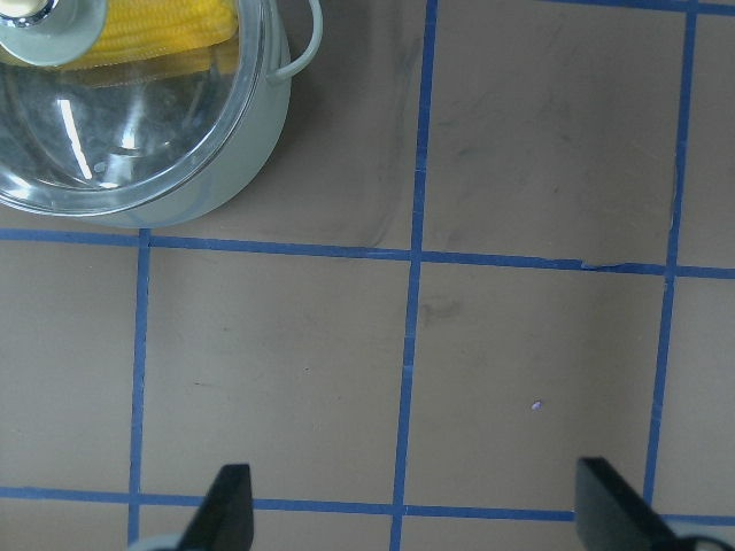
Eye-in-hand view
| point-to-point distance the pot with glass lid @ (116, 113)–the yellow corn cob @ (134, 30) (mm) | 75 |
